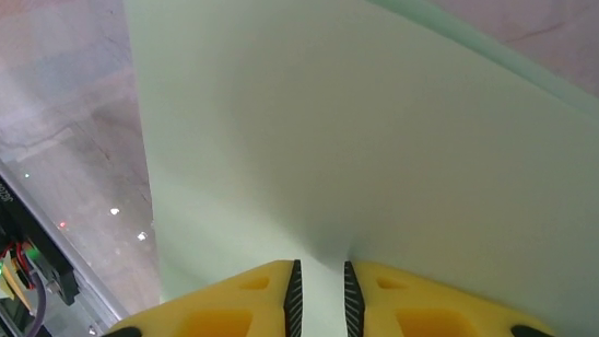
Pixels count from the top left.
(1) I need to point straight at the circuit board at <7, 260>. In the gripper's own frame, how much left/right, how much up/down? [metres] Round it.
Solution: It's 0.28 metres left and 0.21 metres down in the gripper's frame.
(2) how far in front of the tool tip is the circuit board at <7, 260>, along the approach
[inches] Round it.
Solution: Roughly 8 inches ahead of the tips.
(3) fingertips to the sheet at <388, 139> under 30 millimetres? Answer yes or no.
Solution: no
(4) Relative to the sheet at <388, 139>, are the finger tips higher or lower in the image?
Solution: The finger tips are lower in the image.
